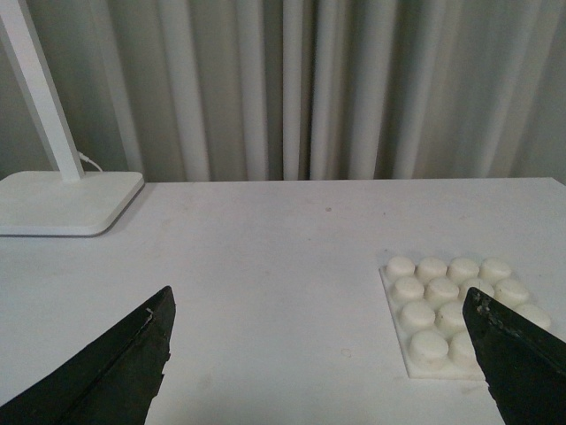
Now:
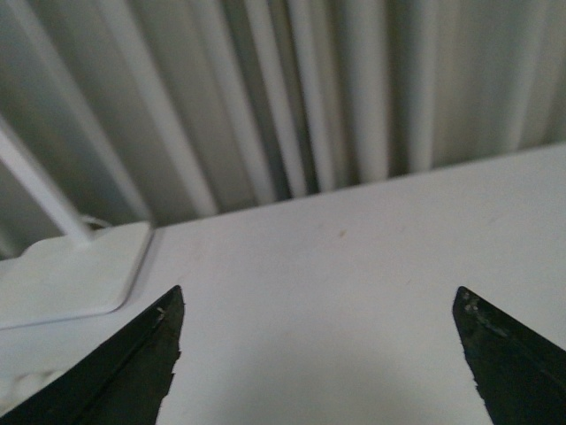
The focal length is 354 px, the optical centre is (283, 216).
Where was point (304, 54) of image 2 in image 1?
[323, 45]
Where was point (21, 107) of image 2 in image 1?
[49, 35]
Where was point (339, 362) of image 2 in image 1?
[315, 298]
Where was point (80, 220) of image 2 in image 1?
[76, 155]
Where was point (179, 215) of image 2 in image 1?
[171, 180]
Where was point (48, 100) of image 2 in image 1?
[77, 35]
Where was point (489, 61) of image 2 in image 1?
[473, 93]
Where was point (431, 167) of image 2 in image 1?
[412, 177]
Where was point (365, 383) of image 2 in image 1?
[339, 316]
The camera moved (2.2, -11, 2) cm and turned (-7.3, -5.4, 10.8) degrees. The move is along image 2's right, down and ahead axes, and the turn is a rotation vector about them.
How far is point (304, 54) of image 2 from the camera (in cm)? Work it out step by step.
Same point in image 1: (323, 45)
Lens distortion: small
With the camera's turn undone = (323, 45) rotated by (7.3, 5.4, -10.8) degrees = (321, -25)
Disparity in y = -25 - 54 = -79 px
Pixels from centre = -25 - 216 = -241 px
Depth = (focal length · move down - pixels from centre · move ahead) / disparity = (354 · (-11) - (-241) · 2) / (-79) = (-3894 - (-482)) / (-79) = -3412 / (-79) = 43.2 cm
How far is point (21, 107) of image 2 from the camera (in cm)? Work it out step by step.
Same point in image 1: (49, 35)
Lens distortion: small
With the camera's turn undone = (49, 35) rotated by (7.3, 5.4, -10.8) degrees = (47, 34)
Disparity in y = 34 - 107 = -73 px
Pixels from centre = 34 - 216 = -182 px
Depth = (focal length · move down - pixels from centre · move ahead) / disparity = (354 · (-11) - (-182) · 2) / (-73) = (-3894 - (-364)) / (-73) = -3530 / (-73) = 48.4 cm
